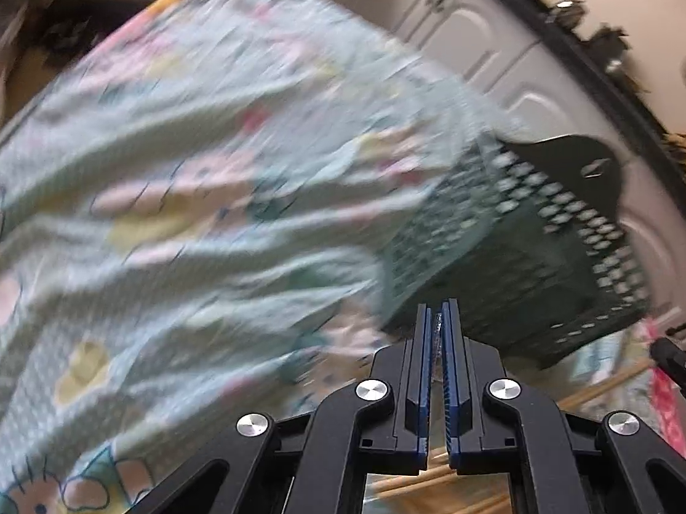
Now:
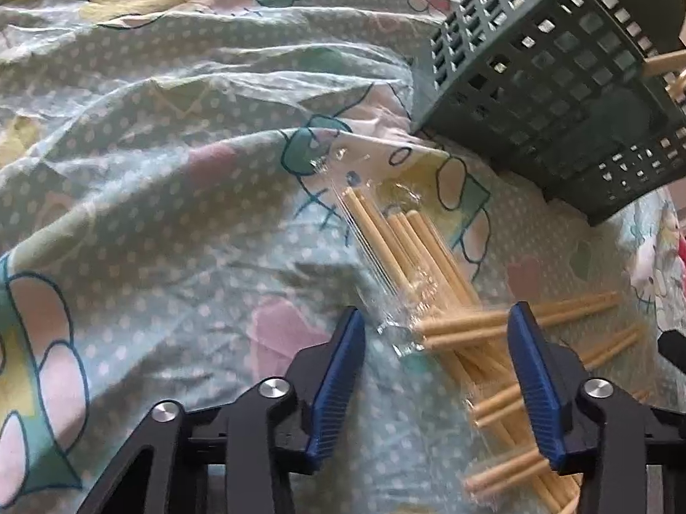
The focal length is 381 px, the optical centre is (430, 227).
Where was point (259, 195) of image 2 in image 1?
[266, 402]
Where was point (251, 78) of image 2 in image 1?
[253, 310]
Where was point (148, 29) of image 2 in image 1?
[168, 268]
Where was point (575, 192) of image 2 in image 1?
[524, 349]
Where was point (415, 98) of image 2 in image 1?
[385, 293]
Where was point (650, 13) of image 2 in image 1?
[589, 191]
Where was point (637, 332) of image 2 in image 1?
hidden
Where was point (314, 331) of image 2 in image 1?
hidden
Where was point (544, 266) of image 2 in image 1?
hidden
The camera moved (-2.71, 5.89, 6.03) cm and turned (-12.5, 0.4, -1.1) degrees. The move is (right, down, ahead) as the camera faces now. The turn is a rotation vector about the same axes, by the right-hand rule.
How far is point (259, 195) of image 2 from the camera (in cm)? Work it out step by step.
Match in image 1: (266, 402)
Lens distortion: too large to triangulate
Depth by eye ≈ 11.6 cm
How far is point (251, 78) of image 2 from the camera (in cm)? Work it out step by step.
Match in image 1: (253, 310)
Lens distortion: too large to triangulate
Depth by eye ≈ 12.9 cm
